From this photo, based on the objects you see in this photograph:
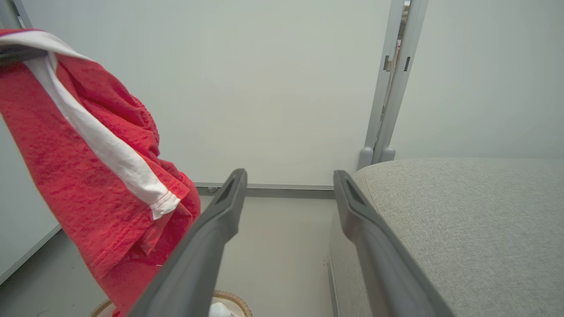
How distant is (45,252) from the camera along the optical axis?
66.8 cm

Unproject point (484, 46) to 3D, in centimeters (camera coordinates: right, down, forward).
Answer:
(52.4, -33.5, 52.3)

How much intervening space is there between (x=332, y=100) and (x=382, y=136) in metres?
0.20

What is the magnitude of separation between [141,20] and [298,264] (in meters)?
0.81

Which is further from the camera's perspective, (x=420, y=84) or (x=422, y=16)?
(x=420, y=84)

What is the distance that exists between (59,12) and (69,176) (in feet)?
2.37

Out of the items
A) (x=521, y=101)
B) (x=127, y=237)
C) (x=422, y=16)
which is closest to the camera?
(x=127, y=237)

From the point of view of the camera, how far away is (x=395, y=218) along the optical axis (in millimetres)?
304

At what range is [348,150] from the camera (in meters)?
0.72

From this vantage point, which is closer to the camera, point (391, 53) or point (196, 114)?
point (391, 53)

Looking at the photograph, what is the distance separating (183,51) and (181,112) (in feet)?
0.59

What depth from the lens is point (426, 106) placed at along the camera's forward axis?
621 millimetres

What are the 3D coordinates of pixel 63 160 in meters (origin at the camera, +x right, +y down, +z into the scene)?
(-0.189, -0.012, 0.176)

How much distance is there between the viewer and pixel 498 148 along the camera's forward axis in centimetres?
66.9

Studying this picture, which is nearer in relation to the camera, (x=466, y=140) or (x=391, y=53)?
(x=391, y=53)

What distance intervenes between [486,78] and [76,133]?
86.8 cm

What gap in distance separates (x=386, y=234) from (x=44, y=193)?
26.0 centimetres

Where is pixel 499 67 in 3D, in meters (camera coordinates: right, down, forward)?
(0.585, -0.293, 0.545)

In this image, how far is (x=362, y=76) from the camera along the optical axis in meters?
0.59

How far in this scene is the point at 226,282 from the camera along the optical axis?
1.937 feet

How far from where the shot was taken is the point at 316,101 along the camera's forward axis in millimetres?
638

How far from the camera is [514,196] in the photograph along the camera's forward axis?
28.9 centimetres

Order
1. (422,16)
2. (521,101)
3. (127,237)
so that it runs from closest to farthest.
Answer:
(127,237), (422,16), (521,101)
